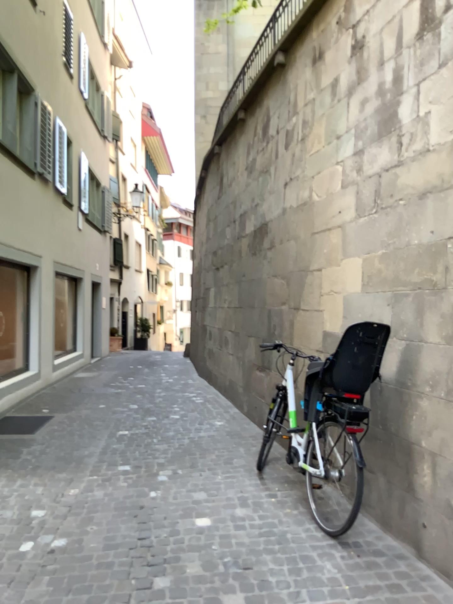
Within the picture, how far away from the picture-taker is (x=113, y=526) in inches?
128

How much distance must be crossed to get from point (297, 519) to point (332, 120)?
10.1 ft

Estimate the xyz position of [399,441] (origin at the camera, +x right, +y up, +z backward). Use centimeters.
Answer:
(104, -85, -300)

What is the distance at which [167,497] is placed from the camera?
3.66 meters

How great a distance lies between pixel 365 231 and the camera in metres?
3.49

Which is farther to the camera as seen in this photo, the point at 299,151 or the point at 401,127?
the point at 299,151

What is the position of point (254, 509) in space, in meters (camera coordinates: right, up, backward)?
(0.19, -1.44, -3.42)

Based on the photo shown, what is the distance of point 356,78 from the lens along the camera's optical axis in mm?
3730

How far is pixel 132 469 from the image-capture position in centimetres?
427

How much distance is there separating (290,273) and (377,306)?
5.28ft

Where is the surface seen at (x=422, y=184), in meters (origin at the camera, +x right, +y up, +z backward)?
(1.14, 0.68, -2.91)

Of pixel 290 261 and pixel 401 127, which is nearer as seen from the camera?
pixel 401 127

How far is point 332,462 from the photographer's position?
3.29m

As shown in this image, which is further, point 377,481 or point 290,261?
point 290,261

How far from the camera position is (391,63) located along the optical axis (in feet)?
10.7

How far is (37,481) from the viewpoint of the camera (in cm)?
403

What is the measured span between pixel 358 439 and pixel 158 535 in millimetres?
1414

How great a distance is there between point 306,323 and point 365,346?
4.63 ft

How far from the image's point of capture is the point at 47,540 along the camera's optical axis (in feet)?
10.2

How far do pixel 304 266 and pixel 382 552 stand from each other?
243 cm

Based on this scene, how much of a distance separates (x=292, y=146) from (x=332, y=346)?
7.33ft
